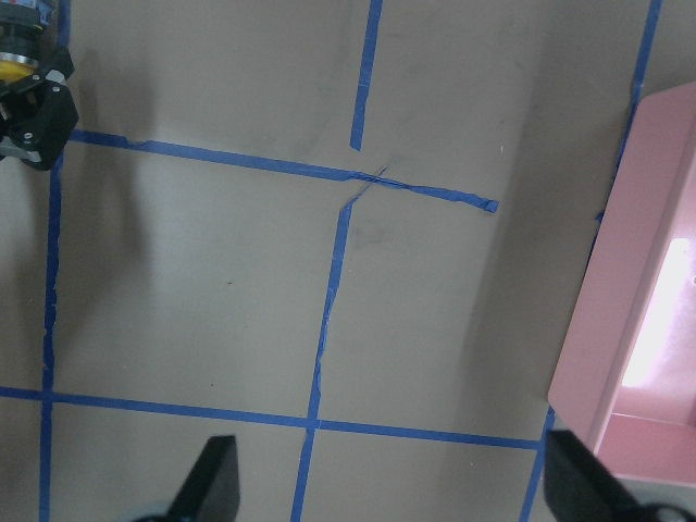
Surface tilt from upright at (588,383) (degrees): 4°
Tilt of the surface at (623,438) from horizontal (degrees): 79°
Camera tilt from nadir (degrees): 13°
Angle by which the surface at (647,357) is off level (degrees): 1°
